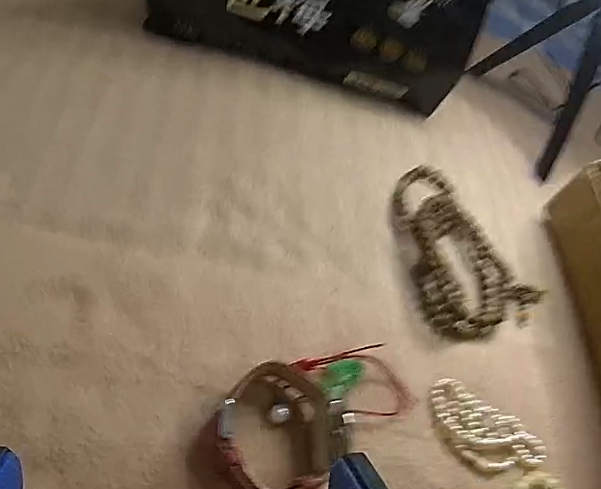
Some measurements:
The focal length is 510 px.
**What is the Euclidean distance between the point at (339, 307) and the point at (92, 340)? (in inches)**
4.8 inches.

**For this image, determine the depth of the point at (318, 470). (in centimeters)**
20.6 centimeters.

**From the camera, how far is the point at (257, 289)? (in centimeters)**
25.0 centimeters.

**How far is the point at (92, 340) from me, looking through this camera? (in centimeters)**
20.6 centimeters.

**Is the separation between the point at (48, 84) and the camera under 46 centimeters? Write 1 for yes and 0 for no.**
1

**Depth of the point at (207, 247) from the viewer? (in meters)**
0.253 meters.

